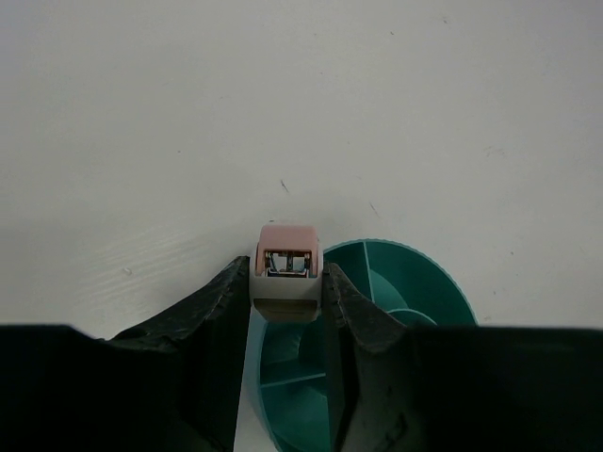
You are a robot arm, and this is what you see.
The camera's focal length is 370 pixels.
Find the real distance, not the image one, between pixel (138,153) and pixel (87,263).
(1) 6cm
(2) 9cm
2
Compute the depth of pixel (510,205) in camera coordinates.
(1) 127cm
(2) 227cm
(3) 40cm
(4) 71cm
3
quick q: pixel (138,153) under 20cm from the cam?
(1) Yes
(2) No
2
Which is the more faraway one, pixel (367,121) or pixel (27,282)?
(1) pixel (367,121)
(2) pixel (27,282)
1
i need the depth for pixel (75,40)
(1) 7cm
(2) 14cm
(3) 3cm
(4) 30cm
4
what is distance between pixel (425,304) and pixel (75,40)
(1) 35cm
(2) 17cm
1
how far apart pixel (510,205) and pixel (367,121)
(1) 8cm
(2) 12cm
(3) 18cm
3
